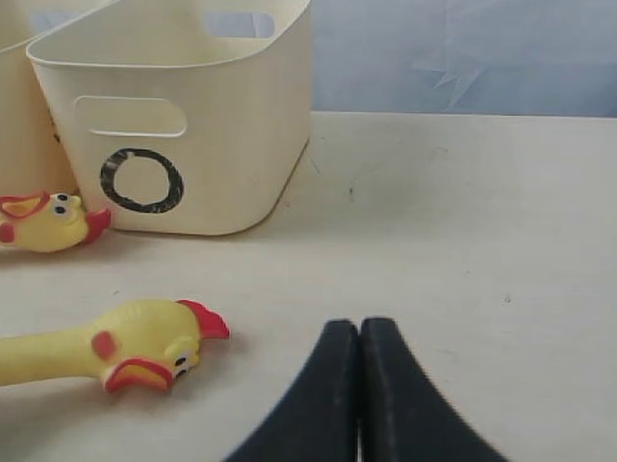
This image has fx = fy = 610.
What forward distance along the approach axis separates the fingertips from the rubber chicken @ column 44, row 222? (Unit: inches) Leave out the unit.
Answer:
12
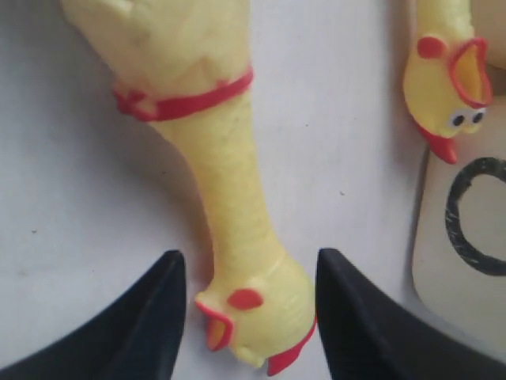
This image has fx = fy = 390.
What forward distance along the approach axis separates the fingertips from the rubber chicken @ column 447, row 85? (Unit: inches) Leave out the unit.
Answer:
4
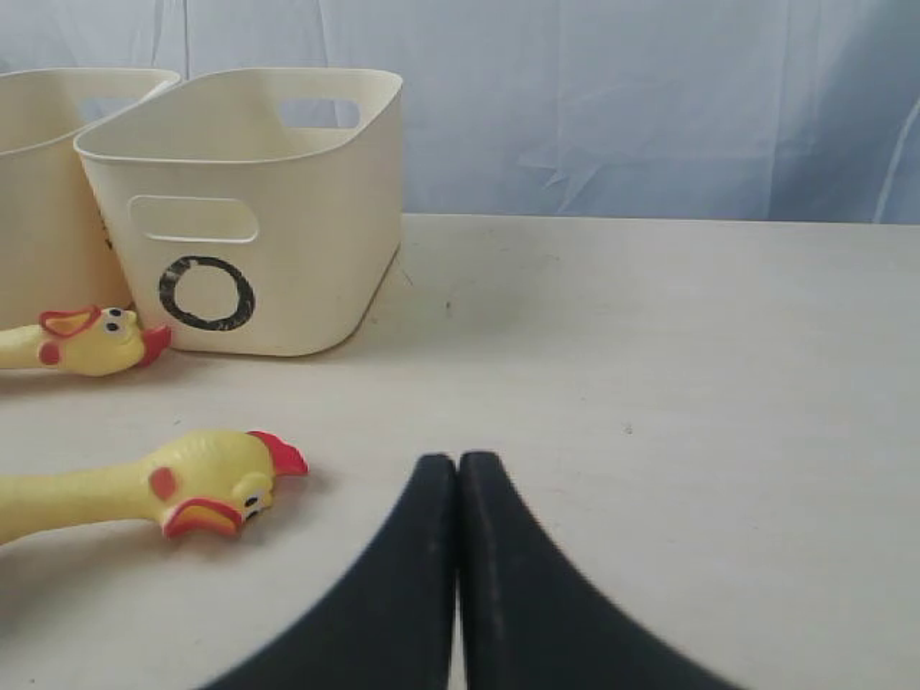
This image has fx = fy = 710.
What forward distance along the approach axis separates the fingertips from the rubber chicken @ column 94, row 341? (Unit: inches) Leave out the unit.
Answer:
12
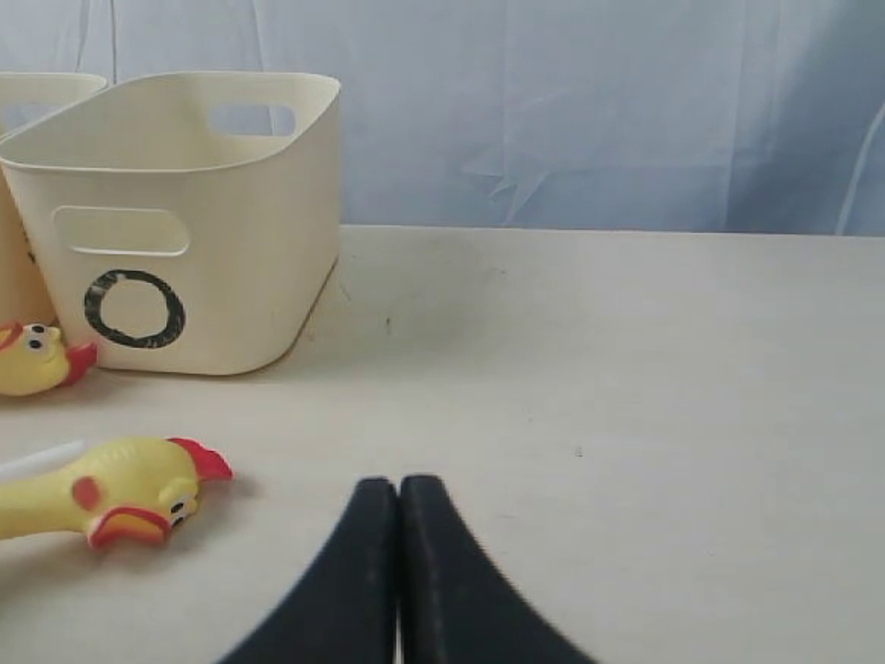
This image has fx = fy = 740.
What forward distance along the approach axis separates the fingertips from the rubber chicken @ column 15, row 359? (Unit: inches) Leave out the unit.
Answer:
12
